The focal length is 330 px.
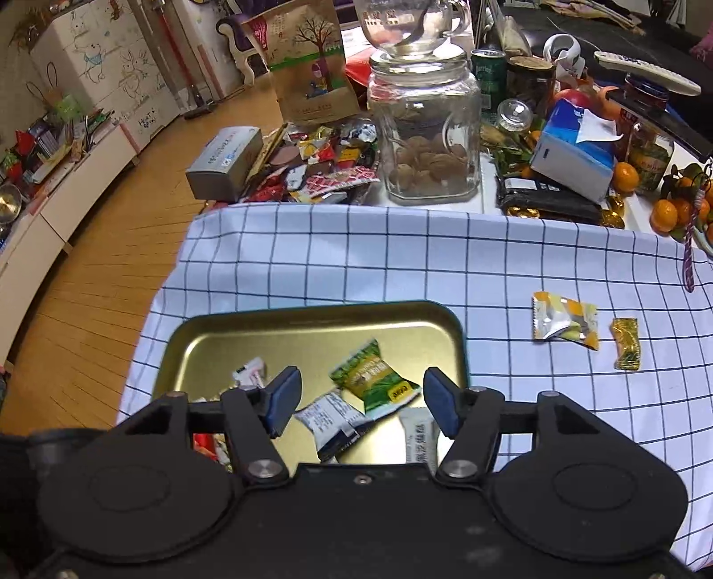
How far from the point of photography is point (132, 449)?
0.05 metres

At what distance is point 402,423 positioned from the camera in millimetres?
254

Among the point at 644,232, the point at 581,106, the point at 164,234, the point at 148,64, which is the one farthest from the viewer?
the point at 148,64

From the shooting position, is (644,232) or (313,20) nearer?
(644,232)

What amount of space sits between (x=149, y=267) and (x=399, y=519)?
1165mm

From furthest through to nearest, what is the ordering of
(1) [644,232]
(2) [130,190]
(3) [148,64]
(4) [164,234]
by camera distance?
(3) [148,64], (2) [130,190], (4) [164,234], (1) [644,232]

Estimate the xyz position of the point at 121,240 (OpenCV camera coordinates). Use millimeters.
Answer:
(-1015, -220, 1104)

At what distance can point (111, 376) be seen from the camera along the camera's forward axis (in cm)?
72.1

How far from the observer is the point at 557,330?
0.870 ft

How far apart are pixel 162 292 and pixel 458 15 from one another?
19.28 inches

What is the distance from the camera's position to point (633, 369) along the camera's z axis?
234mm

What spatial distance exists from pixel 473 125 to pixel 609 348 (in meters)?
0.27

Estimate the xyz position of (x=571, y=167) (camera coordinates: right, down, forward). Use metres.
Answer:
(0.242, -0.148, 0.316)

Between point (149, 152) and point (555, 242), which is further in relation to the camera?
point (149, 152)

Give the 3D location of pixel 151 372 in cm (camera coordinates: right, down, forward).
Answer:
(-25.9, 9.6, 33.7)

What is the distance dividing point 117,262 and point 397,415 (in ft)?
4.10

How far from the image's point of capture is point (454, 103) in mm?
292

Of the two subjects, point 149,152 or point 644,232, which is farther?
point 149,152

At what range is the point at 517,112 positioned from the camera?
388 mm

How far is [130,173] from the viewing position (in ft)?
5.01

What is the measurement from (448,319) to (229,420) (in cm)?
23.7

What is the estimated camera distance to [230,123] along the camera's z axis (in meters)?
1.53

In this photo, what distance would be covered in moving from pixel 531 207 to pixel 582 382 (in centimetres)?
20.6
